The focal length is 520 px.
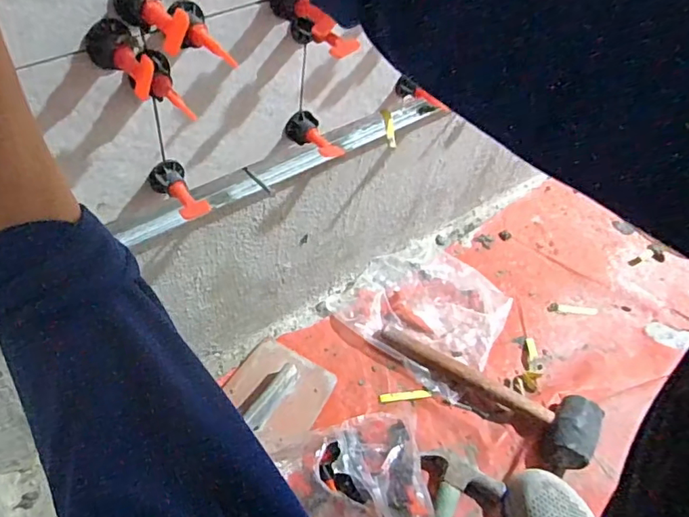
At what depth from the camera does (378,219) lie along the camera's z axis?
2.747 ft

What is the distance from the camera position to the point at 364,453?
26.67 inches

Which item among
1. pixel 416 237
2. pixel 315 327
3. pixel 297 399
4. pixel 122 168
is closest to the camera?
pixel 122 168

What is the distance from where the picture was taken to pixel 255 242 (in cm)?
65.5

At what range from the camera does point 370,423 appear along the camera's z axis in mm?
727

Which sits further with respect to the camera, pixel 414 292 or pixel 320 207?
pixel 414 292

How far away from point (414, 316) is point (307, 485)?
0.351 metres

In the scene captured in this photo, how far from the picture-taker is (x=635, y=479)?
521 millimetres

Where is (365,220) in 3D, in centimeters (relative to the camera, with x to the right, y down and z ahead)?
(2.9, -5.5, 80.6)

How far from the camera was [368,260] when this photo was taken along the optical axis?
0.899 m

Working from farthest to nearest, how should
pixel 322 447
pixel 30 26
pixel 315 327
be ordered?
pixel 315 327 → pixel 322 447 → pixel 30 26

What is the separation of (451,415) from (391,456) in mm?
155

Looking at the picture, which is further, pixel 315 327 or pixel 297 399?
pixel 315 327

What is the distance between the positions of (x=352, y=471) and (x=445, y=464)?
15.2 cm

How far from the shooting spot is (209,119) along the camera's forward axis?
450 millimetres

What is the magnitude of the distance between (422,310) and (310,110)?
471mm

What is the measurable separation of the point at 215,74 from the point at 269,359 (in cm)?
47.4

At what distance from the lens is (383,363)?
2.712 ft

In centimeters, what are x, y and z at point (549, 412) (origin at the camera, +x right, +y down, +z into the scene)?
(29.4, 22.6, 77.7)

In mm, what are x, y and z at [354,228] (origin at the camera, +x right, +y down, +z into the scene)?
(12, -43, 801)

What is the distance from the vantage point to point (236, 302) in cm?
72.1

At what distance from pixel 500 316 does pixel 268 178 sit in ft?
1.683

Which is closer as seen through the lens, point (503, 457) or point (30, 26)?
point (30, 26)
